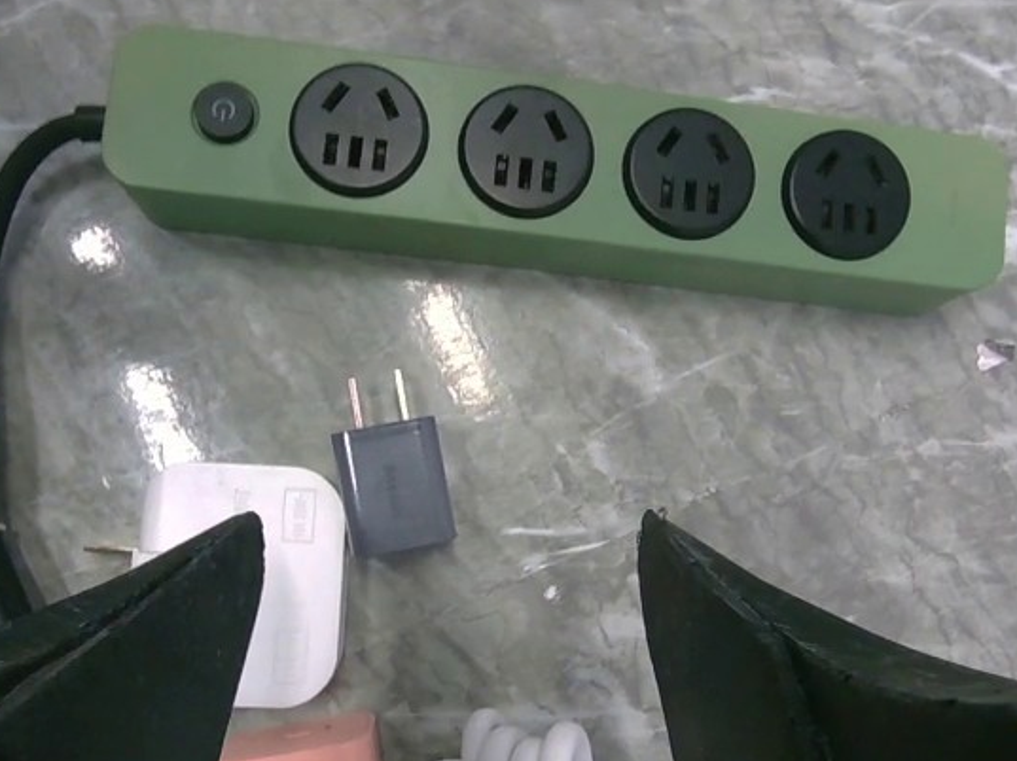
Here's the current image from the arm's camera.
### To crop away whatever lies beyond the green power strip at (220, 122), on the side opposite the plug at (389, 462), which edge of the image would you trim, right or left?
left

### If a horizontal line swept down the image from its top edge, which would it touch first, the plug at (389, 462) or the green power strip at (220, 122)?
the green power strip

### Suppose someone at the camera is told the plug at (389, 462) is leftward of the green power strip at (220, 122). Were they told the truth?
no

